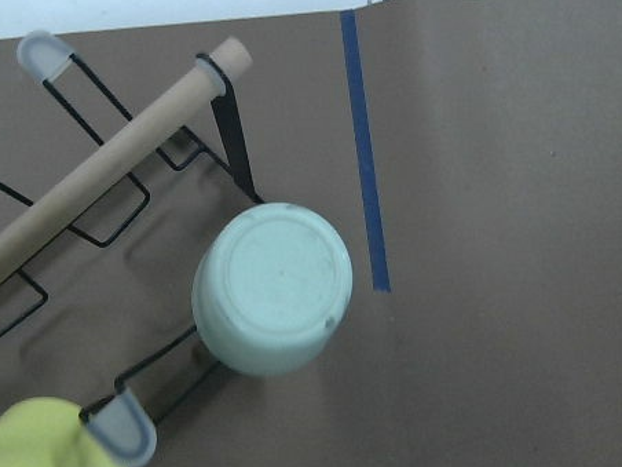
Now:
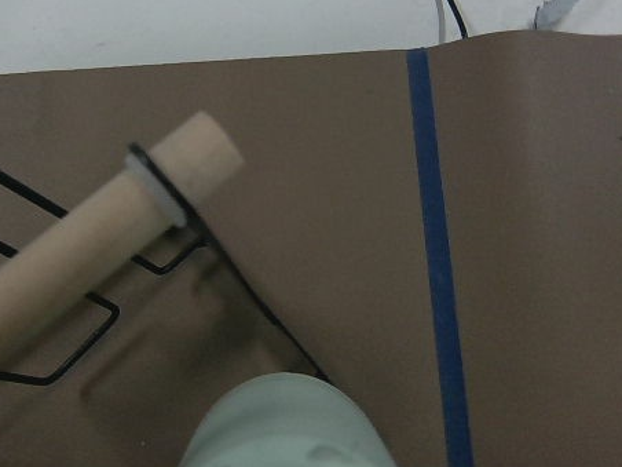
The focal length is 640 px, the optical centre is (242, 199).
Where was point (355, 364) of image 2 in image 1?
hidden
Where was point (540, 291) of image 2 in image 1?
[433, 173]
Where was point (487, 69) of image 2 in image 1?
[398, 23]
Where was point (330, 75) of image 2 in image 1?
[288, 29]
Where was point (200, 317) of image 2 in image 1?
[203, 201]
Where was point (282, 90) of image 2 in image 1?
[254, 41]
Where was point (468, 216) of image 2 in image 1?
[385, 126]
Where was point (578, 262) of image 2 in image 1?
[458, 153]
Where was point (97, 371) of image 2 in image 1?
[133, 241]
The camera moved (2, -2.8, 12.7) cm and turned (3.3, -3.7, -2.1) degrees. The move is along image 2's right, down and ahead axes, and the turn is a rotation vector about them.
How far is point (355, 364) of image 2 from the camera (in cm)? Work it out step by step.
Same point in image 1: hidden, so can't triangulate
Depth by eye ~ 27.8 cm
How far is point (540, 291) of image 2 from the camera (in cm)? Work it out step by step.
Same point in image 1: (433, 173)
Lens distortion: small
Without the rotation = (433, 173) rotated by (-3.3, 3.7, 2.1) degrees = (479, 218)
Parallax in y = 218 - 291 = -73 px
Pixels from centre = 218 - 199 = 19 px
Depth = (focal length * move down - pixels from centre * move ahead) / parallax = (640 * (-2.8) - 19 * 12.7) / (-73) = (-1792 - 241.3) / (-73) = -2033.3 / (-73) = 27.9 cm
